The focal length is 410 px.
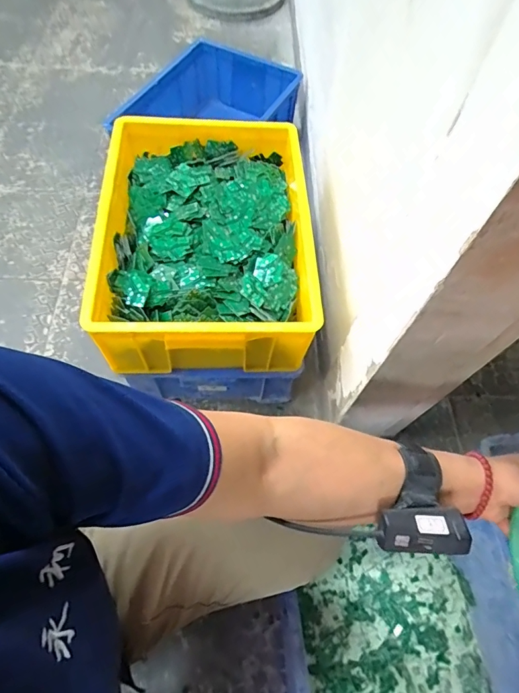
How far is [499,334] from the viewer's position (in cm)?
43.3

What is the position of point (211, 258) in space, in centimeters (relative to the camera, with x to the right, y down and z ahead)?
(-8.1, -14.7, 69.0)

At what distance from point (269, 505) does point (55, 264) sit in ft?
3.085

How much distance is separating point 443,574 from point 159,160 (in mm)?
938

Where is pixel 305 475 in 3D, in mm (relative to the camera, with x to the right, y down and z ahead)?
(39, 109, 349)

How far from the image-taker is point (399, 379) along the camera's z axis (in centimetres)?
53.7

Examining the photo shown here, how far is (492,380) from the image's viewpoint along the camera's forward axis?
3.248 ft

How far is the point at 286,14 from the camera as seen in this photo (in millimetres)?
1702

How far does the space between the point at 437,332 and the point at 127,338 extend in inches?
16.61

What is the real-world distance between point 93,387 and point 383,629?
704 millimetres

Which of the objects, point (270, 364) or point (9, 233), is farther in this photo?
point (9, 233)

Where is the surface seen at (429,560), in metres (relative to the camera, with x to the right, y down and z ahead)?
(0.312, 0.393, 0.757)

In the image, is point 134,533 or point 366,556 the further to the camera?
point 366,556

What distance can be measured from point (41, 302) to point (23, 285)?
0.210 feet

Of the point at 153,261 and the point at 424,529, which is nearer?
the point at 424,529

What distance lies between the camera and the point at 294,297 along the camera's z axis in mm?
682

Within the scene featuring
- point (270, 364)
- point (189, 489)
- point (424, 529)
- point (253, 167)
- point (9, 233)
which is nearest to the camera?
point (189, 489)

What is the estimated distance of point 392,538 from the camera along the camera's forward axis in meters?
0.338

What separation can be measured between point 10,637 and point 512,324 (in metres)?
0.463

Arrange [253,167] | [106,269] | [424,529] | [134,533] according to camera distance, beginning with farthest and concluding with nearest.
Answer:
[253,167], [106,269], [134,533], [424,529]

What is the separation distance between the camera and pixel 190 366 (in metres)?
0.718

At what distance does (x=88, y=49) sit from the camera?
151.9 centimetres

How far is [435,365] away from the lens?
0.499 meters
